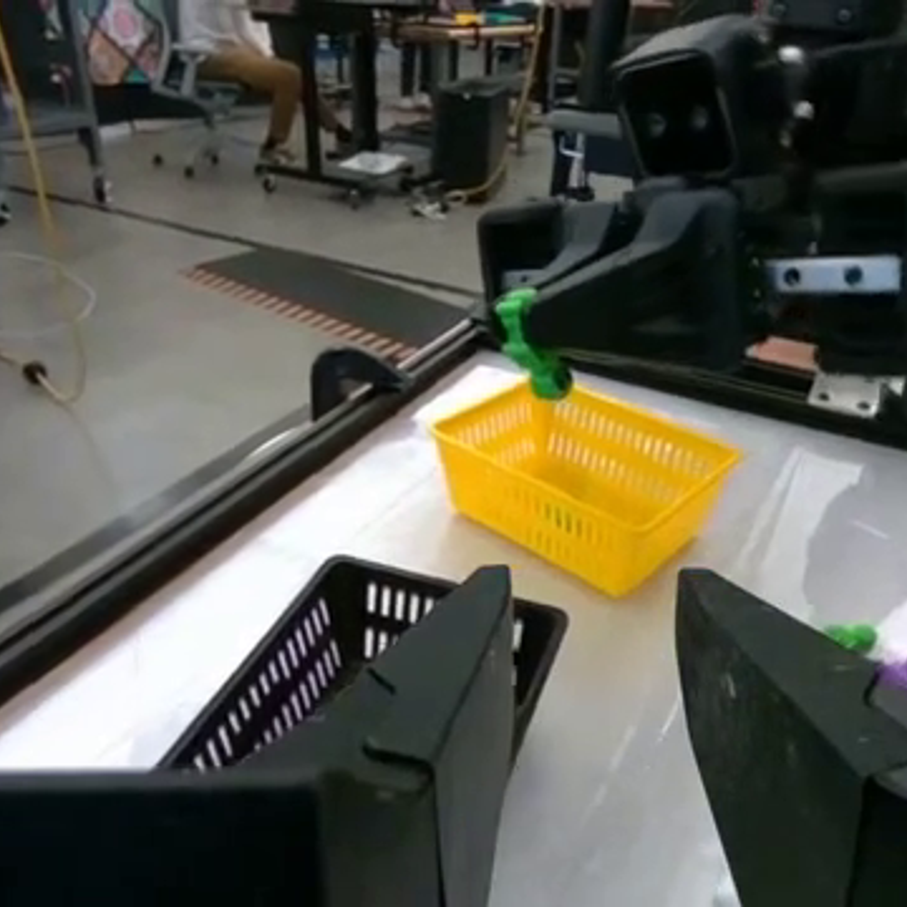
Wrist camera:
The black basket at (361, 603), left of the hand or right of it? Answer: left
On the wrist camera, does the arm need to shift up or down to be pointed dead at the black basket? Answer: down
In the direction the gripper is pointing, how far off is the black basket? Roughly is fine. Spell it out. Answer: twenty-three centimetres
